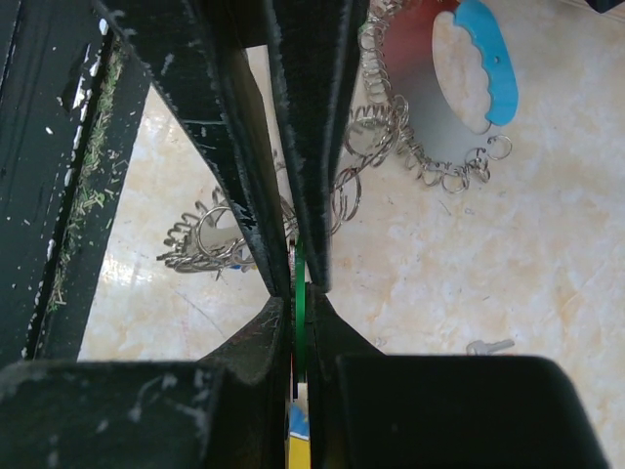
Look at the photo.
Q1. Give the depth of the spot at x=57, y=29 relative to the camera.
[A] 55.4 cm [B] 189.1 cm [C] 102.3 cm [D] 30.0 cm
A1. D

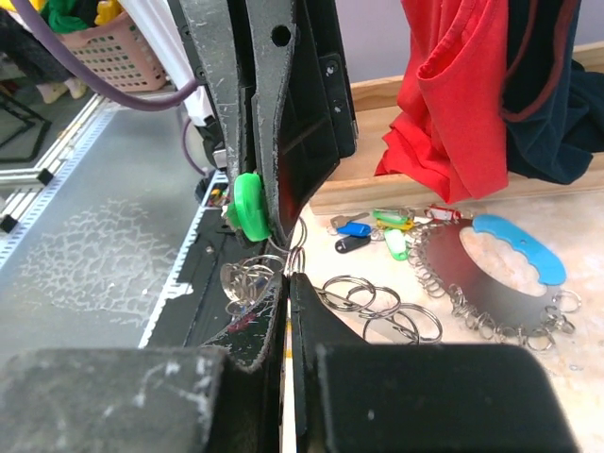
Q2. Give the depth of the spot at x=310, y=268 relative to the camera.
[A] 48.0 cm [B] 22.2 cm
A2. A

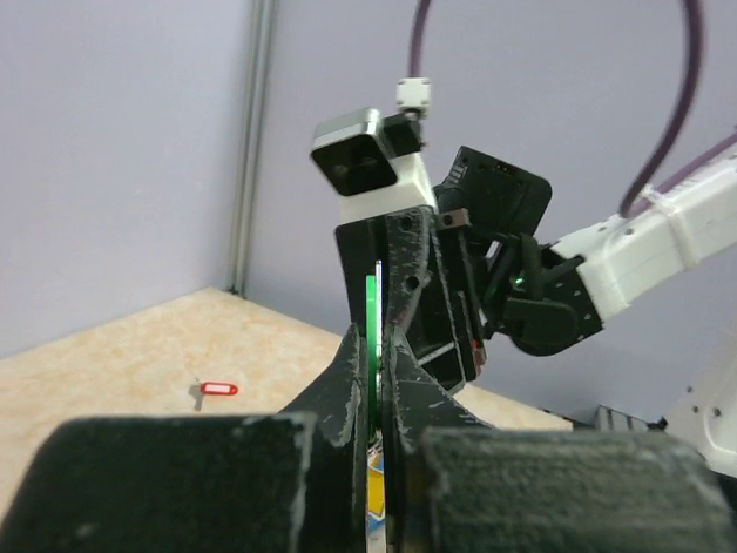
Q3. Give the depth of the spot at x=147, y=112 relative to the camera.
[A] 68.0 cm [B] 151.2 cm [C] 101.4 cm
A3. A

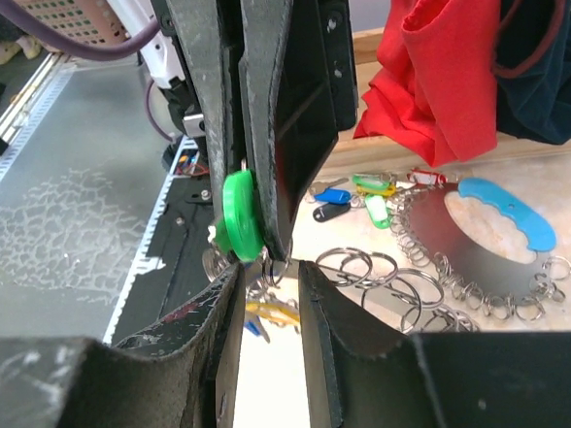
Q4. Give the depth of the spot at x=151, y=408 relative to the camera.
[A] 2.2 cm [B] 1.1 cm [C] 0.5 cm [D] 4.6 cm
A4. D

